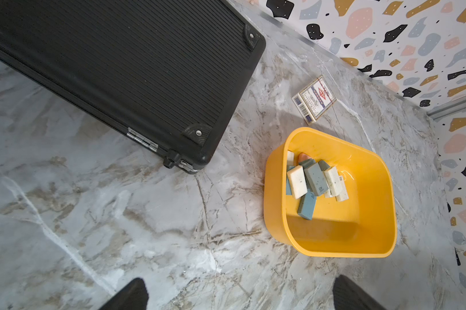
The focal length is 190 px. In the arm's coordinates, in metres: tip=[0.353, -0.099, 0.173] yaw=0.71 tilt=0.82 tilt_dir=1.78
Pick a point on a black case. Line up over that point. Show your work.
Black case: pixel (152, 64)
Spot straight below the gripper: (180, 250)
Gap right in the image ≈ -0.050 m
Gap up in the image ≈ 0.176 m
Image right, in the arm's axes = (cos(yaw), sin(yaw)) = (cos(0.71), sin(0.71)) = (0.758, 0.652)
Image up, in the arm's axes = (-sin(yaw), cos(yaw)) = (-0.652, 0.758)
Move = gap right · image right + gap up · image up = -0.050 · (0.758, 0.652) + 0.176 · (-0.652, 0.758) = (-0.153, 0.101) m
New position = tip + move = (0.353, -0.099) + (-0.153, 0.101) = (0.200, 0.002) m
Distance to move = √((-0.153)² + 0.101²) = 0.183 m
Lined up before moving (within 0.02 m)? 0.183 ≥ 0.02, so no
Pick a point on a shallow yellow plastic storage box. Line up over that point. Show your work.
Shallow yellow plastic storage box: pixel (351, 228)
Spot straight below the gripper: (180, 250)
Gap right in the image ≈ 0.313 m
Gap up in the image ≈ 0.021 m
Image right, in the arm's axes = (cos(yaw), sin(yaw)) = (cos(0.71), sin(0.71)) = (0.758, 0.652)
Image up, in the arm's axes = (-sin(yaw), cos(yaw)) = (-0.652, 0.758)
Move = gap right · image right + gap up · image up = 0.313 · (0.758, 0.652) + 0.021 · (-0.652, 0.758) = (0.224, 0.220) m
New position = tip + move = (0.353, -0.099) + (0.224, 0.220) = (0.577, 0.121) m
Distance to move = √(0.224² + 0.220²) = 0.314 m
Lined up before moving (within 0.02 m)? 0.314 ≥ 0.02, so no
